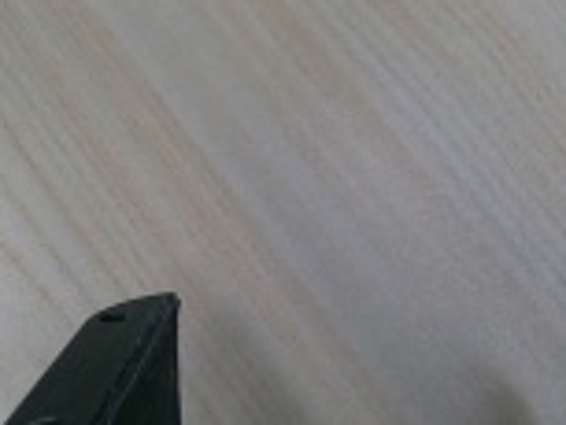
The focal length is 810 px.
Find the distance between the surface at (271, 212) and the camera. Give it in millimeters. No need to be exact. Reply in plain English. Estimated at 128 millimetres.
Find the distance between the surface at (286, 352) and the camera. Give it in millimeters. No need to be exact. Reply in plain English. Estimated at 120 millimetres.
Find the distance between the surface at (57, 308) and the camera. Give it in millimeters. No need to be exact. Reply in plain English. Estimated at 122 millimetres.
